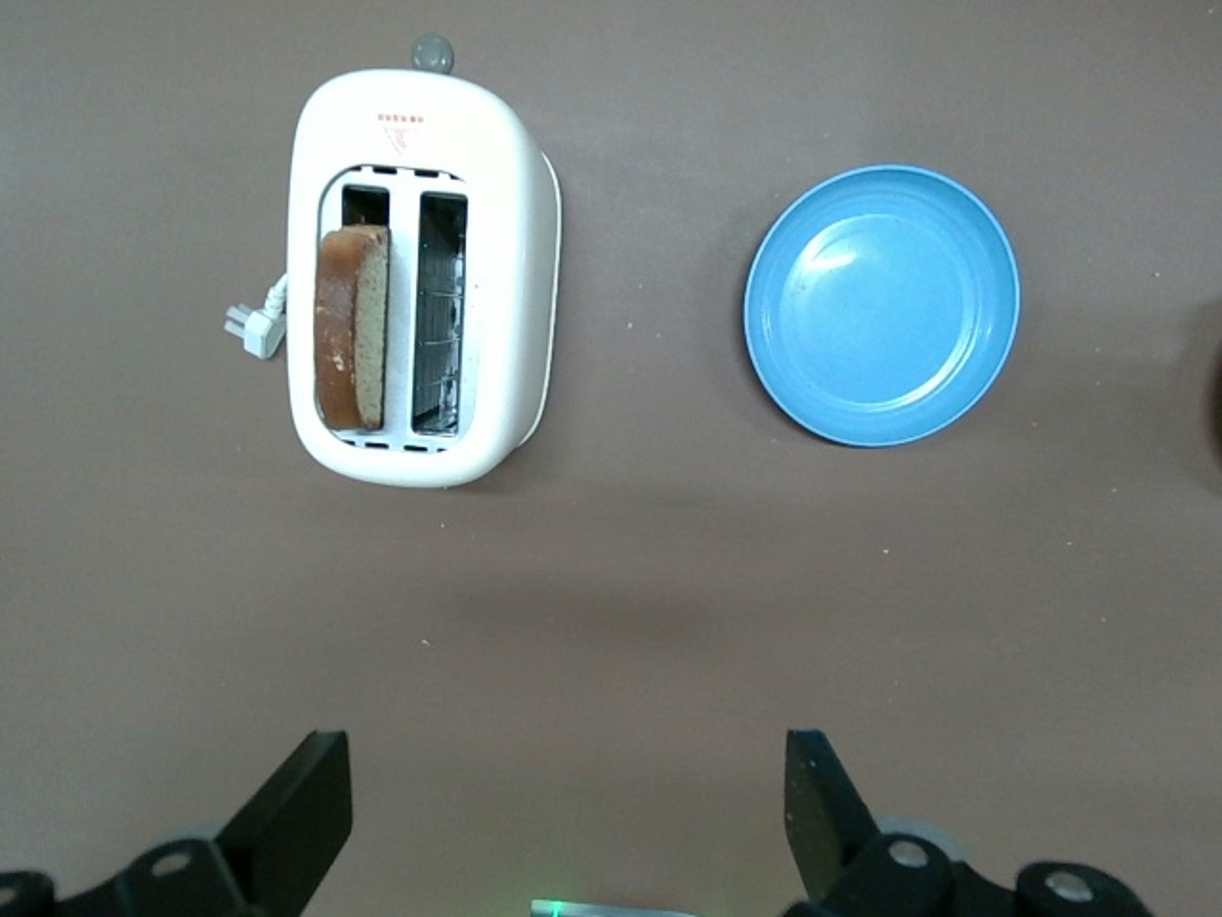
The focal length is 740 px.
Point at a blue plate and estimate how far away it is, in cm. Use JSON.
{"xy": [884, 306], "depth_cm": 54.4}
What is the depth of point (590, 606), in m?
0.599
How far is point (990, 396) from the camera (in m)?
0.564
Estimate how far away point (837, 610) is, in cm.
59.8
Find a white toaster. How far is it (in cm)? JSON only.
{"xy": [411, 287], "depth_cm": 39.8}
